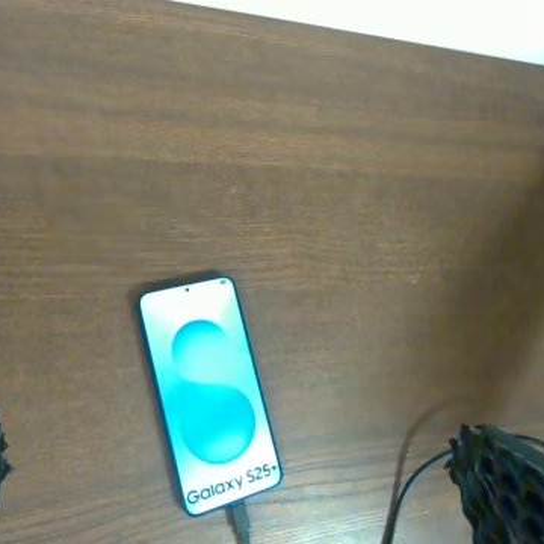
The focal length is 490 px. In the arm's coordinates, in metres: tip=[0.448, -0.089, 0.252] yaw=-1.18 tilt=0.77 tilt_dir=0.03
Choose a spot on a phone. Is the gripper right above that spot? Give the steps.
Phone: at (192, 318)
Where the gripper would land: (112, 413)
Offset right in the picture ≈ 0.052 m
Offset up in the picture ≈ 0.067 m
Picture right, in the arm's axes = (cos(yaw), sin(yaw)) = (cos(-1.18), sin(-1.18)) = (0.381, -0.925)
Picture up, in the arm's axes = (-sin(yaw), cos(yaw)) = (0.925, 0.381)
Move = offset right × picture right + offset up × picture up = 0.052 × (0.381, -0.925) + 0.067 × (0.925, 0.381) = (0.082, -0.023) m
New position = tip + move = (0.448, -0.089) + (0.082, -0.023) = (0.530, -0.112) m
Distance to move = √(0.082² + (-0.023)²) = 0.085 m
Lined up (within 0.02 m)? 0.085 ≥ 0.02, so no
